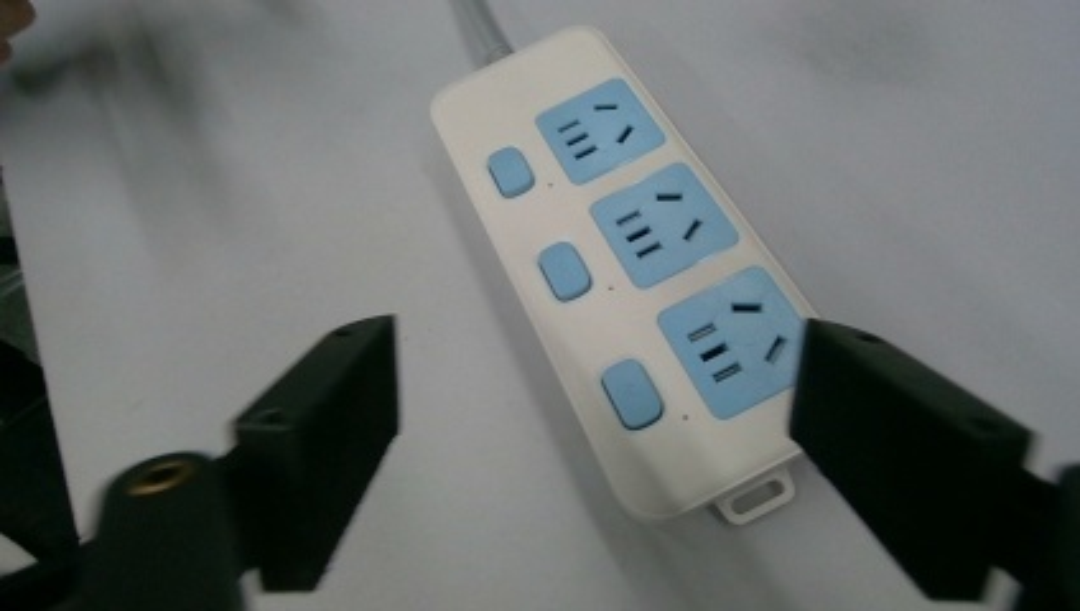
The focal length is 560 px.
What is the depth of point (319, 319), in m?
0.209
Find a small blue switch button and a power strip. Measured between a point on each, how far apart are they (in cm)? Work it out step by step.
Small blue switch button: pixel (627, 383), depth: about 14.9 cm
Power strip: pixel (668, 309), depth: about 15.5 cm
Difference across the image: about 2.3 cm
Depth difference = 15.5 - 14.9 = 0.6 cm
Distance = sqrt(difference across the image^2 + depth difference^2) = sqrt(2.3^2 + 0.6^2) = 2.4 cm
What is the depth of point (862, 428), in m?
0.079
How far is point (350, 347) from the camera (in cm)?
8.4
